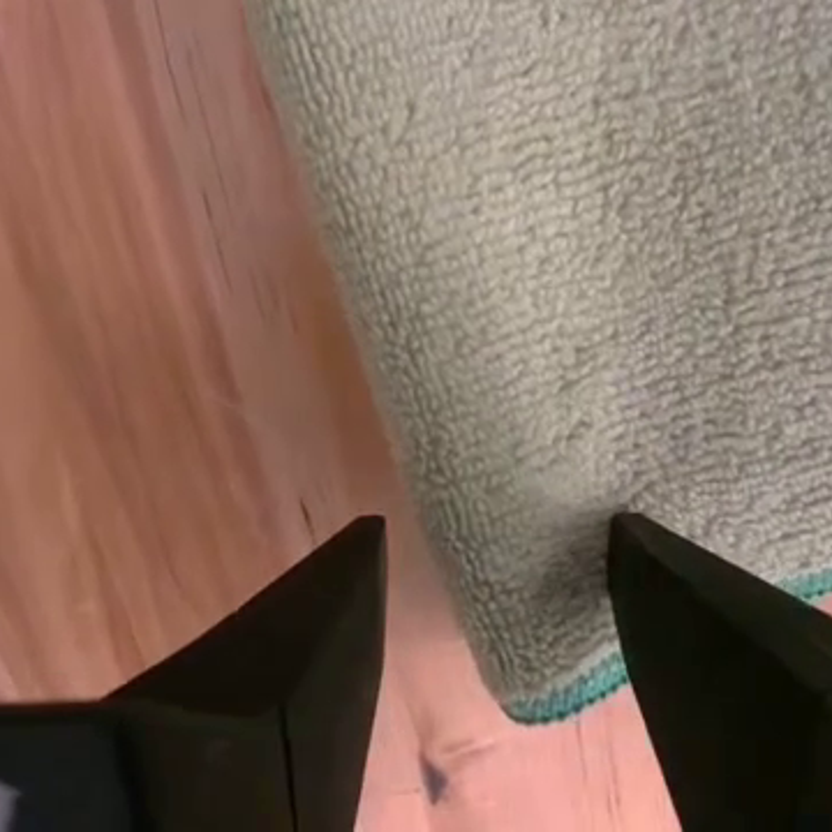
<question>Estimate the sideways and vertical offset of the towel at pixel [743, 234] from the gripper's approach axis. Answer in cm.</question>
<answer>right by 3.3 centimetres, up by 4.3 centimetres</answer>
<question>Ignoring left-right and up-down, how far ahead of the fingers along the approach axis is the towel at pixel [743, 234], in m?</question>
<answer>0.013 metres</answer>
